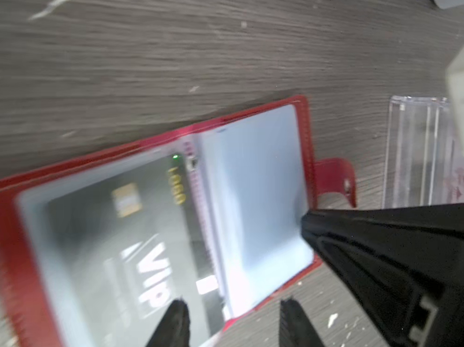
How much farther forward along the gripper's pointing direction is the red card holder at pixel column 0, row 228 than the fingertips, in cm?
About 2.0 centimeters
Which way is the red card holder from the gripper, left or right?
Left
